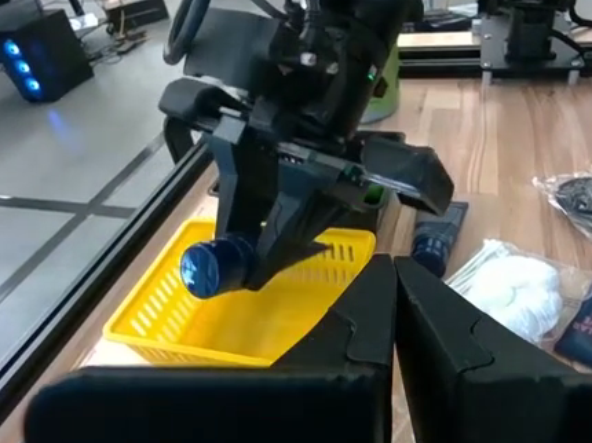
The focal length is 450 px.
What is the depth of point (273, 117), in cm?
23.2
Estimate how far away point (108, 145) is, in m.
2.447
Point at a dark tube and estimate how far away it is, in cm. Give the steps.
Pixel: (437, 229)
Edges: (414, 226), (454, 240)
Apparent size = √((454 − 414)² + (240 − 226)²) = 42 px
Actual size ≈ 3.5 cm
Depth = focal length × actual size / apparent size = 450 × 3.5 / 42 = 37.5 cm
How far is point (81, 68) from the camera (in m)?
3.211
